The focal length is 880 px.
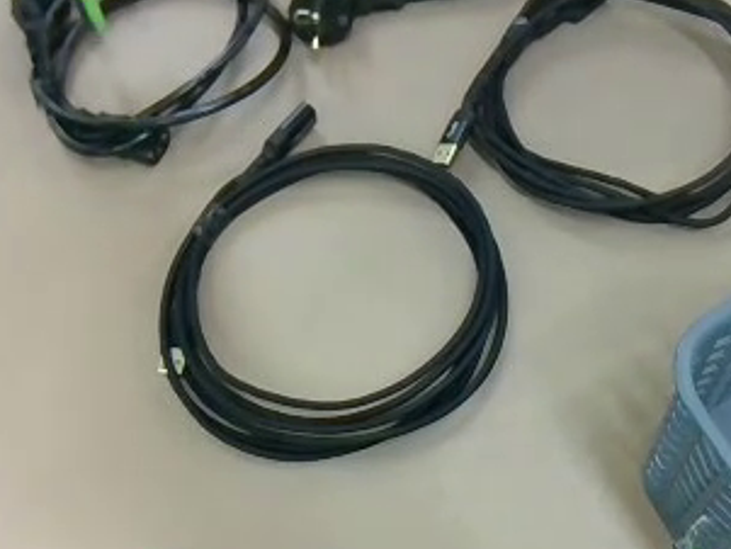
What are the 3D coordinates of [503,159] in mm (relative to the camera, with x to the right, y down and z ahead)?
(70, -59, 444)

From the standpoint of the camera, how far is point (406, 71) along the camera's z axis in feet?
1.609

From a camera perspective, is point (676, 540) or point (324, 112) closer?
point (676, 540)

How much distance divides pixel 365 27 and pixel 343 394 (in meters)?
0.227

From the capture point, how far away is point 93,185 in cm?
47.8

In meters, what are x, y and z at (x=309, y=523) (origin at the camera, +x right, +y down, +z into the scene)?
(-0.026, 0.110, 0.381)

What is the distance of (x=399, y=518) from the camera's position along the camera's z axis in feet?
1.240

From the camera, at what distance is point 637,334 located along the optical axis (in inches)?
15.93

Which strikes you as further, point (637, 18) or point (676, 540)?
point (637, 18)

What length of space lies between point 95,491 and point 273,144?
0.649 ft

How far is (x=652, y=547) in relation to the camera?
1.178 feet

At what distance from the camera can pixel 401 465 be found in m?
0.389

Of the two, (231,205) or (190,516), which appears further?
(231,205)

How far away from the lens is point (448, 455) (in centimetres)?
38.8

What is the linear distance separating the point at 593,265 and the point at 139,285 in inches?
9.04

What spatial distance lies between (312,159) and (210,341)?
0.108 m

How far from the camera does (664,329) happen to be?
40.4 centimetres

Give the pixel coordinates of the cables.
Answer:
(142, 47)
